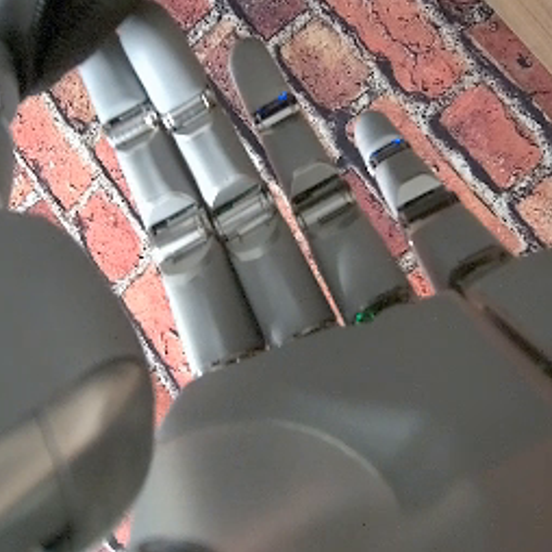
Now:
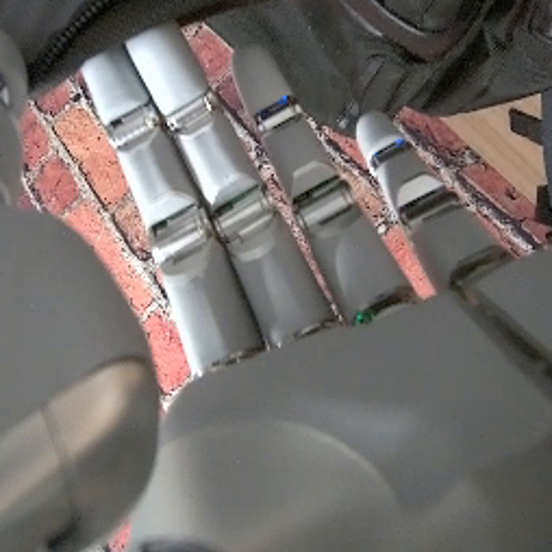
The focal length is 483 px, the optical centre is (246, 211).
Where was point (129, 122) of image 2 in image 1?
moved
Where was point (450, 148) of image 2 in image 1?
[457, 1]
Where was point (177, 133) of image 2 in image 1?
moved
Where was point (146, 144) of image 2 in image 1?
moved
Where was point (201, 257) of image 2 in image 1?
moved
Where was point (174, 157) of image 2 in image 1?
moved
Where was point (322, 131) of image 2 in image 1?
out of view
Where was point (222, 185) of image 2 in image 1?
moved
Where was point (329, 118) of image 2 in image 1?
out of view
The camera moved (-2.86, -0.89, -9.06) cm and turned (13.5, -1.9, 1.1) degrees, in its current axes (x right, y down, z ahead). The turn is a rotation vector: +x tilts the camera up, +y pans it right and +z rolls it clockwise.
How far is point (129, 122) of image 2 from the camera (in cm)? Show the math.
Same point in image 1: it moved, so can't triangulate
Depth by eye ~ 12.3 cm
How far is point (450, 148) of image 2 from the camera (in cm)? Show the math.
Same point in image 1: (457, 1)
Lens distortion: small, but non-square pixels can throw off triangulation
Depth by eye ~ 56.9 cm
